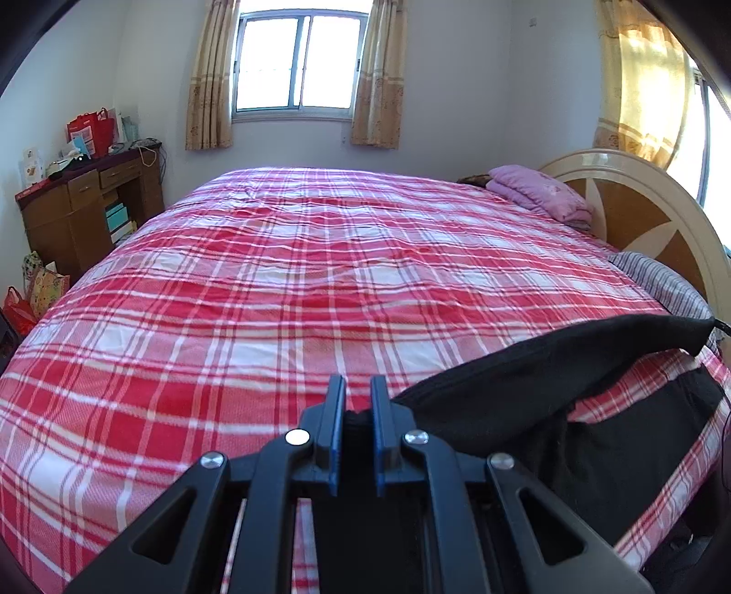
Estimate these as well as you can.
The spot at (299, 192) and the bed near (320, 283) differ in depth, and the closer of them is the bed near (320, 283).
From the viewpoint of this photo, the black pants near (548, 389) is 170 millimetres away.
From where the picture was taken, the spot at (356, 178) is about 1037 millimetres away.
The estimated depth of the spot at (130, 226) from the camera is 1422 millimetres.
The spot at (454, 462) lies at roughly 64 millimetres from the camera.
